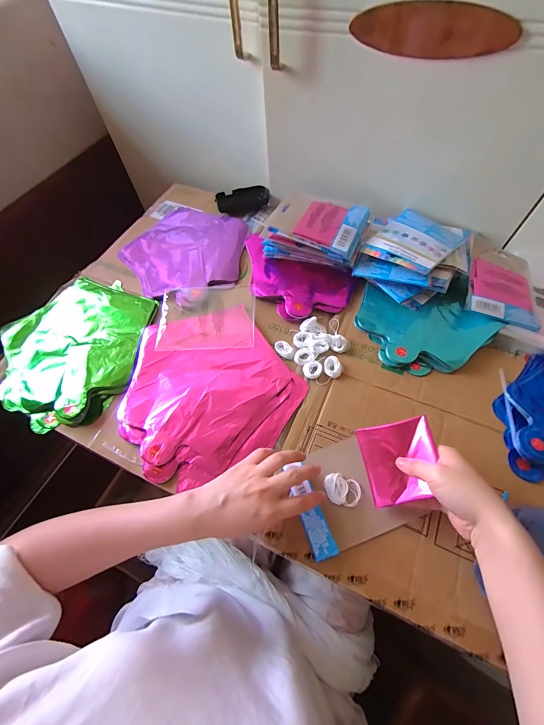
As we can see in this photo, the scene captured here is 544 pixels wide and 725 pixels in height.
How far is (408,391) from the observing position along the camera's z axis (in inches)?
17.29

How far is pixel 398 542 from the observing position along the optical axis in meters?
0.360

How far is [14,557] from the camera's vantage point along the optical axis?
0.288m

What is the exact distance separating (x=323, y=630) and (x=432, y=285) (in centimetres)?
52.9

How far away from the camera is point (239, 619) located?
35.9cm

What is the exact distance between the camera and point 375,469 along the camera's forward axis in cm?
37.3

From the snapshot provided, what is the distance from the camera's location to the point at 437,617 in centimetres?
32.9

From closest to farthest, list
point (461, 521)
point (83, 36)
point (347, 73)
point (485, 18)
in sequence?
point (461, 521) < point (485, 18) < point (347, 73) < point (83, 36)

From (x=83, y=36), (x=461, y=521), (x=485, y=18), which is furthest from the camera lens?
(x=83, y=36)

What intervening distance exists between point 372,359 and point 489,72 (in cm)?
52.3

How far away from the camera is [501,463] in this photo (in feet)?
1.278

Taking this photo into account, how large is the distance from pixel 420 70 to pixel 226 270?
482 mm

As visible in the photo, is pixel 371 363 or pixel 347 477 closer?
pixel 347 477

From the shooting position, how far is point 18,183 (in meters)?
0.991

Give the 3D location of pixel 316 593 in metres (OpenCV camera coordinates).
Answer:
(0.066, 0.341, 0.452)

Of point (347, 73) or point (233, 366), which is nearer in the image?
point (233, 366)

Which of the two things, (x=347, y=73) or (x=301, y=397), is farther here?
(x=347, y=73)

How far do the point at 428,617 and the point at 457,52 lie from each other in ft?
2.200

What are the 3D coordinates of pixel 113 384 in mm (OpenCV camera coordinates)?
(-241, 34, 466)

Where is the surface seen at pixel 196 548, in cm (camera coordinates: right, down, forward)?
(-12.0, 29.6, 48.8)

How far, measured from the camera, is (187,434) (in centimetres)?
41.2

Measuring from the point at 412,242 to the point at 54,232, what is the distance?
0.919 meters

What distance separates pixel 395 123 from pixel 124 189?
0.787 m
